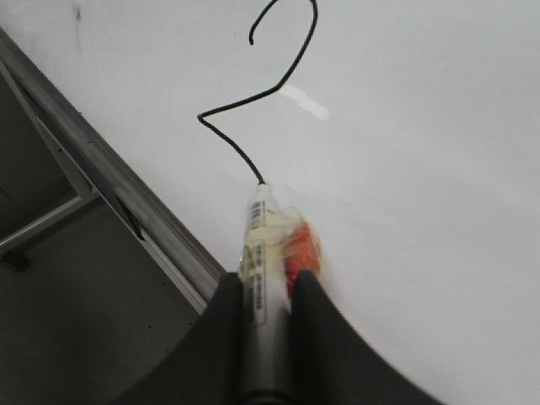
Prompt: Depth estimate for the surface at [123, 363], please. No need to be exact.
Response: 105 centimeters

Prompt: Guess how far the surface at [209, 90] is from the lens. No need to be exact.
Response: 23 centimeters

Prompt: How much greater is the camera distance to the surface at [159, 19] than to the marker near [266, 245]? No need to be exact.
Response: 10 centimeters

Prompt: how far away is the digit near [280, 85] from the camera in this shot
No need to be exact.
Response: 20 centimeters

Prompt: Is the distance from the camera to the surface at [170, 153] smaller than the distance from the camera to the surface at [414, 320]?
Response: No

Prompt: I need the actual distance from the digit near [280, 85] to the surface at [209, 90], not the on-screen one. No need to be exact.
Response: 5 centimeters

Prompt: Depth to the surface at [24, 238], please. No need to be exact.
Response: 119 centimeters

Prompt: How far does the camera sit from the surface at [460, 252]? No need to be exact.
Response: 16 centimeters

